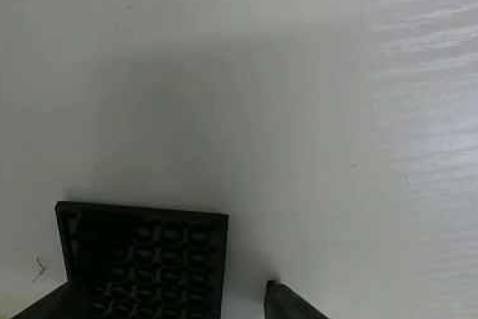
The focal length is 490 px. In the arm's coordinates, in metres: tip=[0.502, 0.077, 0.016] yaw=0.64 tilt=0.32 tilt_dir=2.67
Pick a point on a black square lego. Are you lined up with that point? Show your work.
Black square lego: at (148, 265)
Spot straight below the gripper: (173, 291)
Offset right in the picture: about -0.006 m
Offset up in the picture: about 0.010 m
Picture right, in the arm's axes = (cos(yaw), sin(yaw)) = (cos(0.64), sin(0.64)) = (0.802, 0.597)
Picture up, in the arm's axes = (-sin(yaw), cos(yaw)) = (-0.597, 0.802)
Move = offset right * picture right + offset up * picture up = -0.006 * (0.802, 0.597) + 0.010 * (-0.597, 0.802) = (-0.011, 0.004) m
Goal = tip + move = (0.502, 0.077) + (-0.011, 0.004) = (0.491, 0.081) m
Length of the move = sqrt((-0.011)^2 + 0.004^2) = 0.012 m
Lined up (within 0.02 m)? 0.012 < 0.02, so yes
